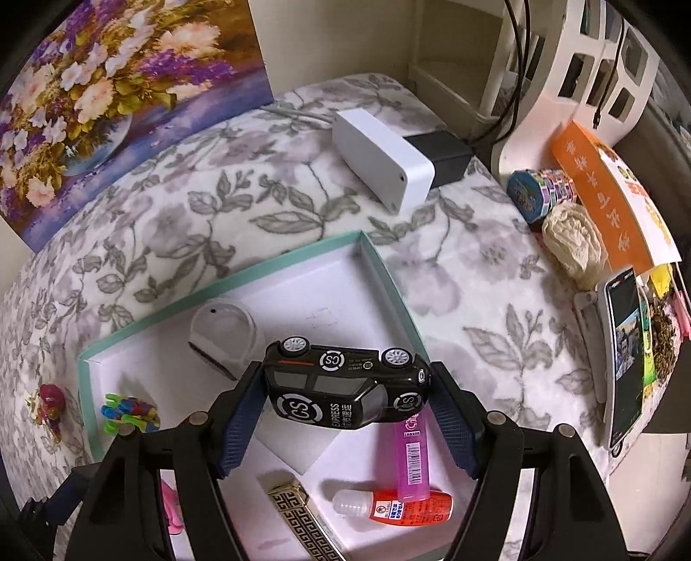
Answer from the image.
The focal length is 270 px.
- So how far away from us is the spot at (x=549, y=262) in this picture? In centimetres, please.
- 19.5cm
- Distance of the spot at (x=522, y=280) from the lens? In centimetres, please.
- 19.0cm
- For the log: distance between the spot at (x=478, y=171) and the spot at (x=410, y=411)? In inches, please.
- 9.9in
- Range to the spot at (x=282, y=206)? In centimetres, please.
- 22.2cm
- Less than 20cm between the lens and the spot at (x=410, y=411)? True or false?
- true
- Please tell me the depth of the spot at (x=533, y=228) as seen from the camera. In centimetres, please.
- 20.9cm
